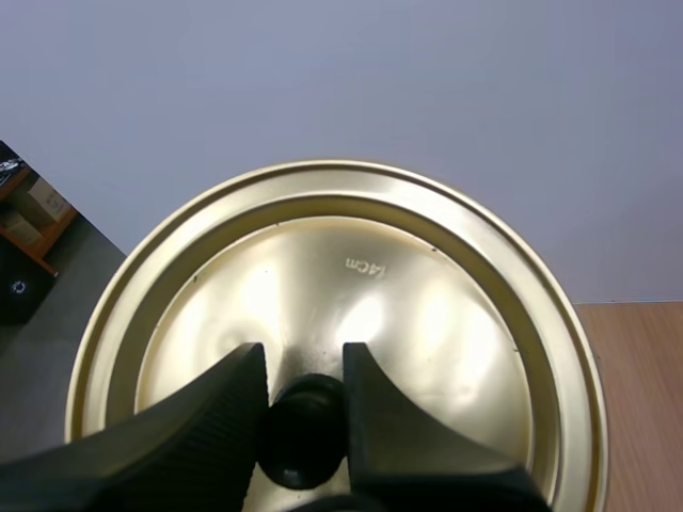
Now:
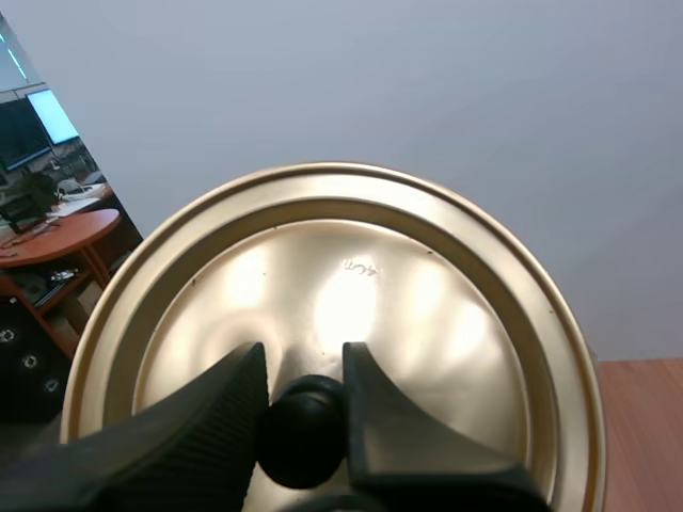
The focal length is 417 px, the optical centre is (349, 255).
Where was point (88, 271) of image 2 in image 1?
hidden
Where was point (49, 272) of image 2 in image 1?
out of view
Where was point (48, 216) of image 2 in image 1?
out of view
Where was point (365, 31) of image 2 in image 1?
out of view
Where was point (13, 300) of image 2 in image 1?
out of view
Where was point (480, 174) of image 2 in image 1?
[553, 31]
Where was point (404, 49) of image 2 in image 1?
out of view
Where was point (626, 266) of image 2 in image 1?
out of view
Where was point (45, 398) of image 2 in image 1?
[15, 300]
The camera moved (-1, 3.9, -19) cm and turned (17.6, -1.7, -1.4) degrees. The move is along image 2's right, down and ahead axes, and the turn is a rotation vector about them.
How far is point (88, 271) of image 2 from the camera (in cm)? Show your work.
Same point in image 1: hidden, so can't triangulate
Depth by eye ~ 229.4 cm
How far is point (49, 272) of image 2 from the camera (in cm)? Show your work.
Same point in image 1: out of view, so can't triangulate
Depth by eye ~ 216.3 cm
